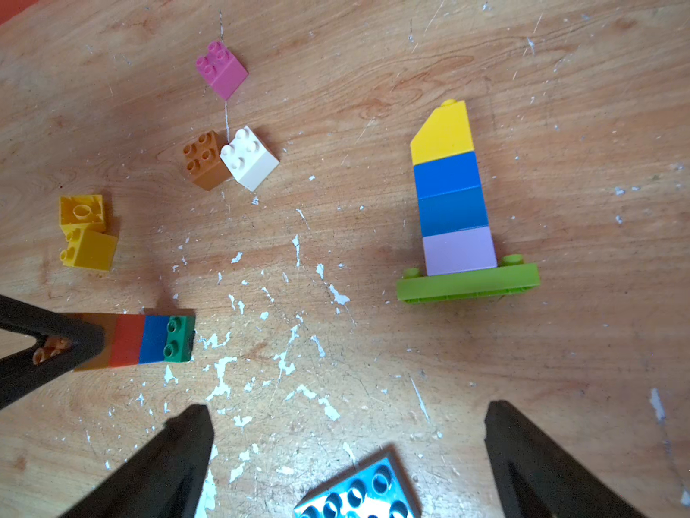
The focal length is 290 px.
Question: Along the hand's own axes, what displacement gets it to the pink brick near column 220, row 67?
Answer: 0.113 m left, 0.109 m up, 0.229 m forward

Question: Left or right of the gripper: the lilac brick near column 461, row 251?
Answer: Right

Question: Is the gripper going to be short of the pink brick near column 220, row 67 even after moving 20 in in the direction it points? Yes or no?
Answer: No

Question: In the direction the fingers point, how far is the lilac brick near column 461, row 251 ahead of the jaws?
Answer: Approx. 0.066 m

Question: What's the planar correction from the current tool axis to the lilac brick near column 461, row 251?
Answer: 0.055 m right, 0.024 m up

